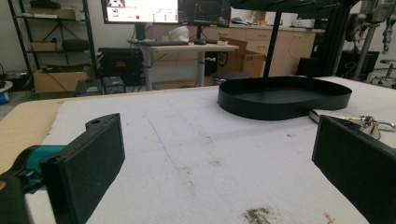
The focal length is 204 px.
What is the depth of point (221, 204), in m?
0.172
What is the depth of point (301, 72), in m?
3.041
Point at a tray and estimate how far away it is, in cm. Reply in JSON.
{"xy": [284, 96], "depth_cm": 48.4}
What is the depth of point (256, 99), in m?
0.459
